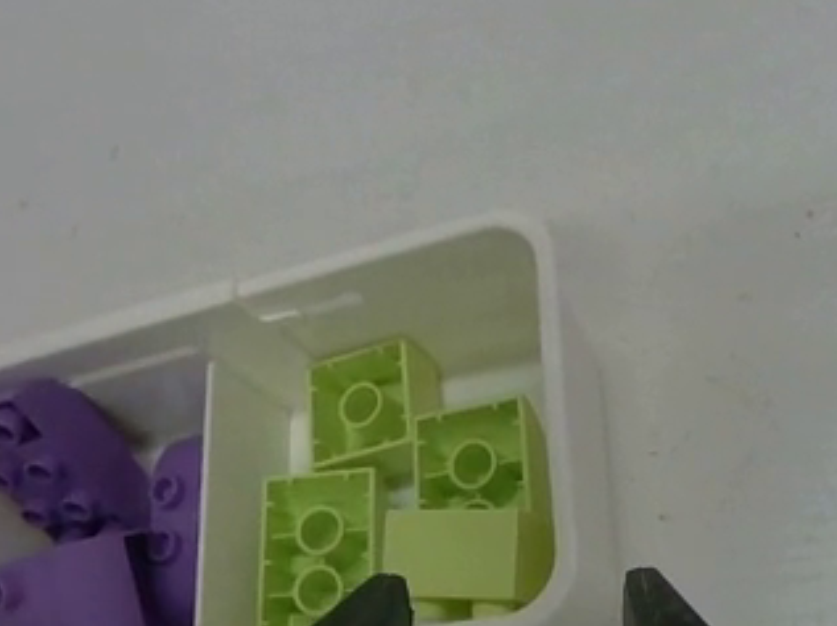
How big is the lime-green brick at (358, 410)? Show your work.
Real size ≈ 3.5 cm
Opposite edges: (310, 410), (434, 410)
Apparent size = 434 - 310 = 124 px
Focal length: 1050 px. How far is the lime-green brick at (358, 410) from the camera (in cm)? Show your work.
Depth = focal length · real size / apparent size = 1050 · 3.5 / 124 = 29.6 cm
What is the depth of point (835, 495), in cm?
25.3
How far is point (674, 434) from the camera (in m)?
0.273
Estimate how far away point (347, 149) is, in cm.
34.6
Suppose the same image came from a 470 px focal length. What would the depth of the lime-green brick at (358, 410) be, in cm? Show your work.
Depth = focal length · real size / apparent size = 470 · 3.5 / 124 = 13.3 cm
